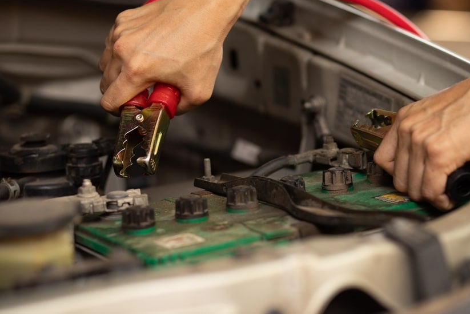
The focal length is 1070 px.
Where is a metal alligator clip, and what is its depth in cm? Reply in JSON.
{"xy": [144, 129], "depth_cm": 73.4}
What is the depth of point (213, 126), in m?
1.087
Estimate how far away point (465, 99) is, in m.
0.676
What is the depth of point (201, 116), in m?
1.092
